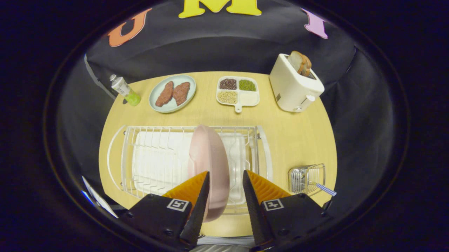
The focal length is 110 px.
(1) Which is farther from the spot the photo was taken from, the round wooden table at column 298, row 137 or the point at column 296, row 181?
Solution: the round wooden table at column 298, row 137
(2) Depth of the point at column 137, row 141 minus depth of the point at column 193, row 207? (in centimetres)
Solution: about 26.0 cm
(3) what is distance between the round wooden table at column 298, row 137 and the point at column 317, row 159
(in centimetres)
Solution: about 14.5 cm
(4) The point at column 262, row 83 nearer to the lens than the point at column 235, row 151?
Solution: no
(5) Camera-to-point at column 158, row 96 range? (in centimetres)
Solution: about 40.8 cm
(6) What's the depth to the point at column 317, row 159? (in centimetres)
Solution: about 32.3 cm
